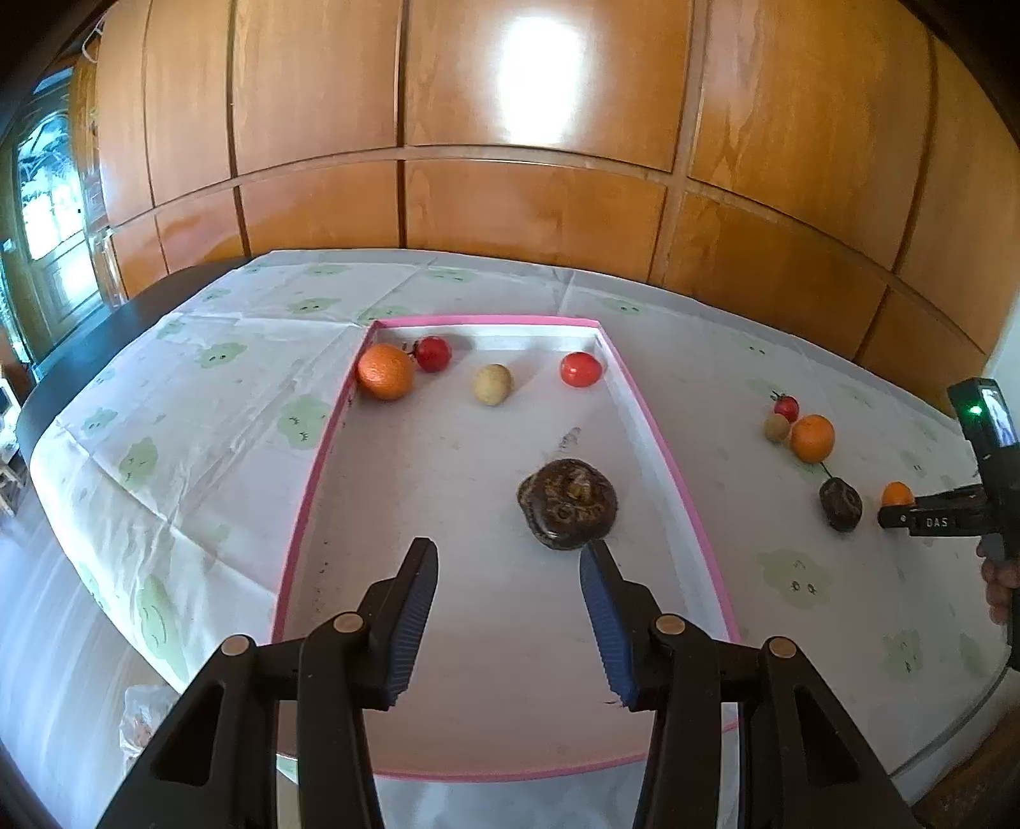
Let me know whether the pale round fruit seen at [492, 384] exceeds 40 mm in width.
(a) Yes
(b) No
b

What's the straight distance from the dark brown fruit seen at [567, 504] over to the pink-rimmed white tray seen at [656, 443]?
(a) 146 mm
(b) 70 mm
b

